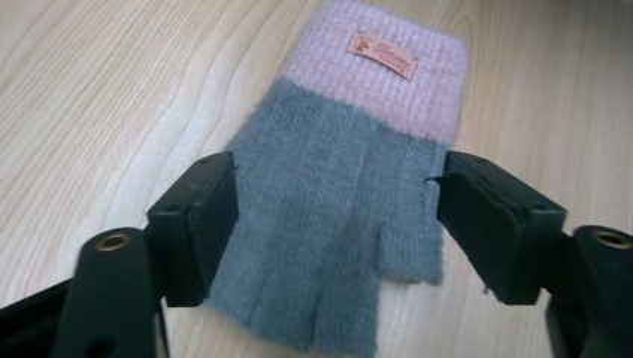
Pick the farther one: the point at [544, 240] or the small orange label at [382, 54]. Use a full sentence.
From the camera's viewpoint, the farther of the point at [544, 240] and the small orange label at [382, 54] is the small orange label at [382, 54].
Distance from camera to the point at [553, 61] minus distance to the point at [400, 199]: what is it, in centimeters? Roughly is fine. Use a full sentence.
Relative to the camera, the point at [553, 61] is deeper than the point at [400, 199] by 6 centimetres.
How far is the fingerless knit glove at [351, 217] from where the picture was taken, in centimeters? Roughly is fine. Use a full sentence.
The camera is separated from the fingerless knit glove at [351, 217] by 14 centimetres.
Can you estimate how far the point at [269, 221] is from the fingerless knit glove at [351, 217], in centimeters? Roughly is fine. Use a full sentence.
Measured in 3D, the distance from the fingerless knit glove at [351, 217] to the point at [269, 221] is 3 centimetres.
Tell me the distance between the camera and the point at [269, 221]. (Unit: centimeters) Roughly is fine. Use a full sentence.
The distance from the camera to the point at [269, 221] is 14 centimetres.
